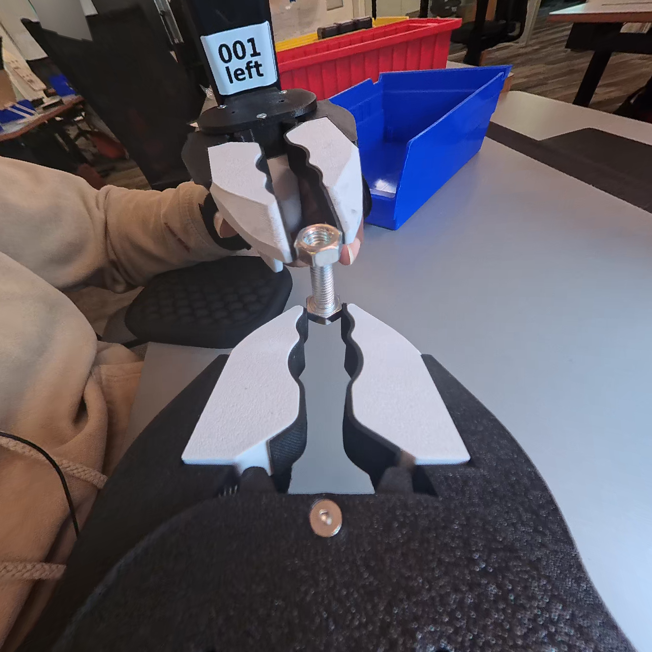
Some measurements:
How far is point (549, 375) from me, looking through this camera, in m? Number only.
=> 0.202
Check whether point (559, 414) lies at a greater depth than point (556, 35).
=> nope
camera to point (222, 447) distance pls
Use m. Number only.
=> 0.065
Of point (204, 279) and point (517, 483), is the latter farther from the camera?
=> nope
Does point (264, 334) lie beyond 0.04 m of the camera?
=> yep
